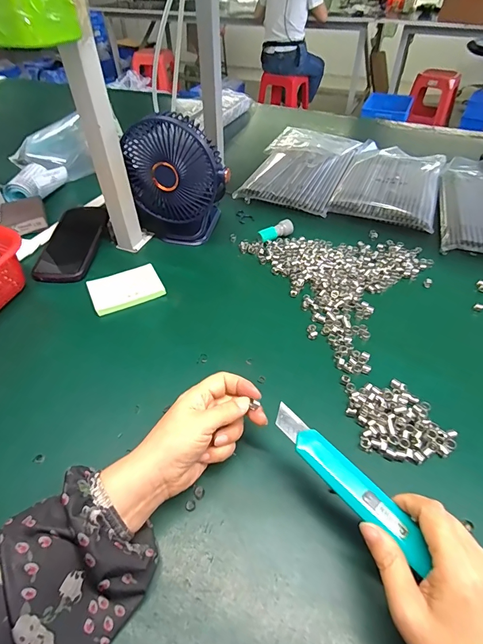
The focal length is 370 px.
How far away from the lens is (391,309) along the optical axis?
1.672 feet

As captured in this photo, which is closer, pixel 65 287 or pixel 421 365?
pixel 421 365

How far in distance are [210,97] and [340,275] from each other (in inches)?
18.15

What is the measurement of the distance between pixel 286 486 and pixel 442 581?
0.14m

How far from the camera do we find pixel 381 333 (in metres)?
0.48

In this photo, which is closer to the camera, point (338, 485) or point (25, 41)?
point (338, 485)

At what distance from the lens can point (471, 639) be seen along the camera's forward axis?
0.20 m

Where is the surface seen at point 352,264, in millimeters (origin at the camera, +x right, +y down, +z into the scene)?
(170, -89, 562)

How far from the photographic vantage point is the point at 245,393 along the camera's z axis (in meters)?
0.34

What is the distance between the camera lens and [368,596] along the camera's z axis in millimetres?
282

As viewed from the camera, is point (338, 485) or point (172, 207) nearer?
point (338, 485)

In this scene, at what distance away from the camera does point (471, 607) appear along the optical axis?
20.5 centimetres

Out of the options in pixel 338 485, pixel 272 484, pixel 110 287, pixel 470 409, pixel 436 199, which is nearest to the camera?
pixel 338 485

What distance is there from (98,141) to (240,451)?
0.42 meters

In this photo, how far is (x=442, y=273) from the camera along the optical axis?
55.7 centimetres

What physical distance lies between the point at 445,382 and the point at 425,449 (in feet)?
0.38

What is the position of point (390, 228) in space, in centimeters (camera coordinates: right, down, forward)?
(26.2, -16.5, 64.6)

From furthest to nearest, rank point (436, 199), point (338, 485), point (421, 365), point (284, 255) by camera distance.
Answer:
point (436, 199) → point (284, 255) → point (421, 365) → point (338, 485)

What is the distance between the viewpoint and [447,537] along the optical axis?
0.23m

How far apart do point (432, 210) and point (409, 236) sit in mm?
89

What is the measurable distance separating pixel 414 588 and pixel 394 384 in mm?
212

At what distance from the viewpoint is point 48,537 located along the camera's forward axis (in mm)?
253

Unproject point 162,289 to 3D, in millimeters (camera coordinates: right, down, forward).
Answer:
(-113, -46, 523)
